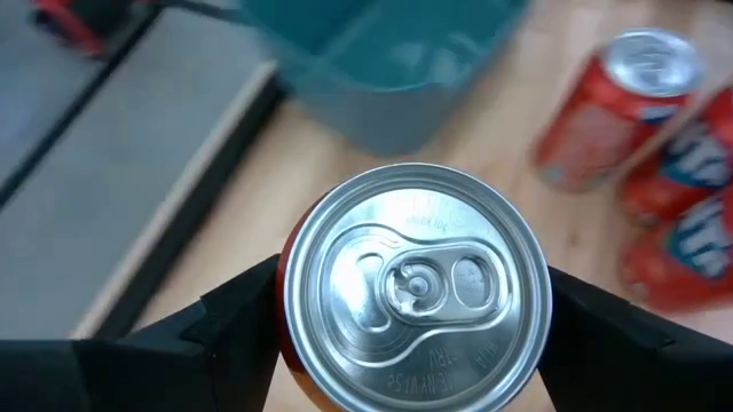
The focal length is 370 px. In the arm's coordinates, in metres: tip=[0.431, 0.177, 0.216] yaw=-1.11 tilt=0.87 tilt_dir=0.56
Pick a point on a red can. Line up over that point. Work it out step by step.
Red can: pixel (416, 280)
Spot straight below the gripper: (404, 274)
Offset right in the image: about 0.003 m
Offset up in the image: about -0.013 m
Image right, in the arm's axes = (cos(yaw), sin(yaw)) = (cos(-1.11), sin(-1.11)) = (0.445, -0.896)
Image up, in the arm's axes = (-sin(yaw), cos(yaw)) = (0.896, 0.445)
Move = offset right * image right + offset up * image up = 0.003 * (0.445, -0.896) + (-0.013) * (0.896, 0.445) = (-0.010, -0.008) m
New position = tip + move = (0.431, 0.177) + (-0.010, -0.008) = (0.421, 0.169) m
Length of the move = sqrt((-0.010)^2 + (-0.008)^2) = 0.013 m
Lined up to begin with (within 0.02 m)? 0.013 < 0.02, so yes
